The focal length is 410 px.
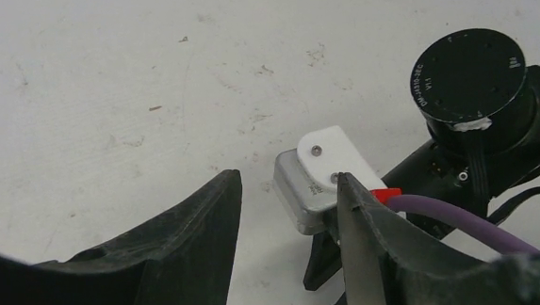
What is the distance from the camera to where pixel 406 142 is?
0.45 metres

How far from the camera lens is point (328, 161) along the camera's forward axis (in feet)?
0.69

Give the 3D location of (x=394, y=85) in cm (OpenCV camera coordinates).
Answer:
(15.0, -8.1, 47.5)

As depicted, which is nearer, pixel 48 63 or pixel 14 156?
pixel 14 156

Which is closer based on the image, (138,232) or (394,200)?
(138,232)

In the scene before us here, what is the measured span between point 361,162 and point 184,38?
0.32 m

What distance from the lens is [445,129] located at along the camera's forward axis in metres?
0.20

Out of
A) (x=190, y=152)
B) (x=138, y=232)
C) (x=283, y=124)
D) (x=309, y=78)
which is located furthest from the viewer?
(x=309, y=78)

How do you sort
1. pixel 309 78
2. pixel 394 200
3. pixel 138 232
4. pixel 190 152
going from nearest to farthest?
pixel 138 232, pixel 394 200, pixel 190 152, pixel 309 78

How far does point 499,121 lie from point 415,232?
13.0cm

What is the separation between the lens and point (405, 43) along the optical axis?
50.5 cm

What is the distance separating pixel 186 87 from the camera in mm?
436

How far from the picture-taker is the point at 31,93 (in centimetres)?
40.8

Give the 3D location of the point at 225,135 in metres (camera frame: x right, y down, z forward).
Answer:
(-0.044, -0.018, 0.418)

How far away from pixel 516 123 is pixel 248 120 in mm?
277

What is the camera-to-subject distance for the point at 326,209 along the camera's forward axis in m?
0.20

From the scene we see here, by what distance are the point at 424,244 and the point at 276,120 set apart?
0.36m

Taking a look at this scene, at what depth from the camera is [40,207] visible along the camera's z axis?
36.7 centimetres

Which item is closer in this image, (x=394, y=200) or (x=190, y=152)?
(x=394, y=200)

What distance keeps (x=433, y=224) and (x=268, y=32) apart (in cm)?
31.8

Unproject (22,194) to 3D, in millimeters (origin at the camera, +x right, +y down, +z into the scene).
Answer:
(-213, 36, 369)

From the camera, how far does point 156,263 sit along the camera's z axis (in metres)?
0.07

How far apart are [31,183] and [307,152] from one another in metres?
0.28
